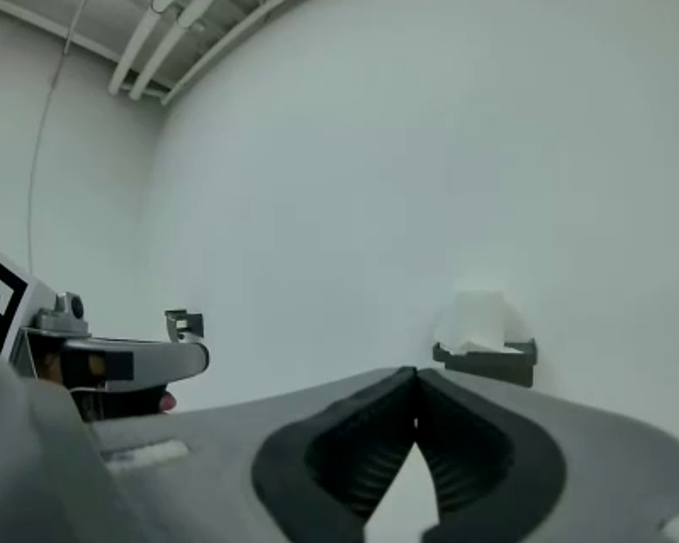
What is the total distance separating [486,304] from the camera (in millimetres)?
383

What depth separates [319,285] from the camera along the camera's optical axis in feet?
2.199

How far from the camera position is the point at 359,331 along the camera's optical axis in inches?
23.59

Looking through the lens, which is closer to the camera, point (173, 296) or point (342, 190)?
point (342, 190)

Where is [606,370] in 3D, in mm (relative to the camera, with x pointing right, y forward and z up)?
(457, 288, -199)

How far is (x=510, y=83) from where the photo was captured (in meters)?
0.381

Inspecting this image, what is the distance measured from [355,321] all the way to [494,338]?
0.322 m

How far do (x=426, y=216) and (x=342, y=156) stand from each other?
294mm

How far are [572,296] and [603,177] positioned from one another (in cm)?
23.5

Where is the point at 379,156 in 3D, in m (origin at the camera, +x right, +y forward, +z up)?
(0.087, 0.572, 0.275)

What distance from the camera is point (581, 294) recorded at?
32.2 cm

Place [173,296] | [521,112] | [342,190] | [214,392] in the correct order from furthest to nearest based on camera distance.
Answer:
[173,296], [214,392], [342,190], [521,112]

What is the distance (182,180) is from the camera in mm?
1305

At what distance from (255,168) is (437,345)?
2.661 feet

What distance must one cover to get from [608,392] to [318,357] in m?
0.653

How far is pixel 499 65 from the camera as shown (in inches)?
15.38

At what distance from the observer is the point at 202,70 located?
1386 millimetres

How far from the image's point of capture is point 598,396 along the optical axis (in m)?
0.295

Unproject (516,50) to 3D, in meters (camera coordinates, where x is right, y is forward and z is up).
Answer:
(0.374, 0.362, 0.510)

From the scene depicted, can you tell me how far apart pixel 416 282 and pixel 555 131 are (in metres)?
0.426

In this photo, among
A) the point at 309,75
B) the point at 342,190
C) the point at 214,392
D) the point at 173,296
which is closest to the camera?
the point at 342,190

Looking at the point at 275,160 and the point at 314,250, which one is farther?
the point at 275,160

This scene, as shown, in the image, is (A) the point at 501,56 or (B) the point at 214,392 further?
(B) the point at 214,392
